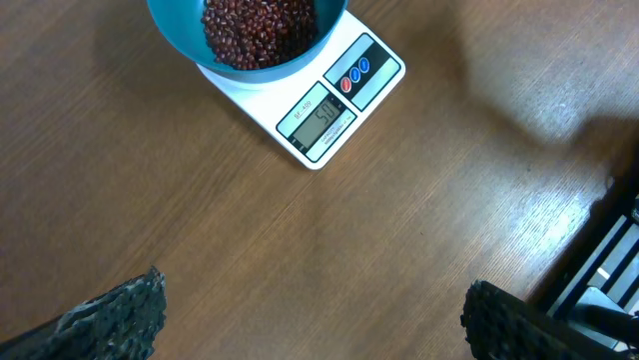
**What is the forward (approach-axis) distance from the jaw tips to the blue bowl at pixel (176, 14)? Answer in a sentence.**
For the fingertips to be even with the blue bowl at pixel (176, 14), the arm must advance 9.9 inches.

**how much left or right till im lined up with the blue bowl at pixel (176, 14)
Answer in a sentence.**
The left-right offset of the blue bowl at pixel (176, 14) with respect to the end effector is 5.0 inches left.

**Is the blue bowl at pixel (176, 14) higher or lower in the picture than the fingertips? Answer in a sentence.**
In the picture, the blue bowl at pixel (176, 14) appears higher than the fingertips.

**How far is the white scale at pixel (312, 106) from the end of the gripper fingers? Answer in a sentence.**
The distance from the fingertips to the white scale at pixel (312, 106) is 10.3 inches.

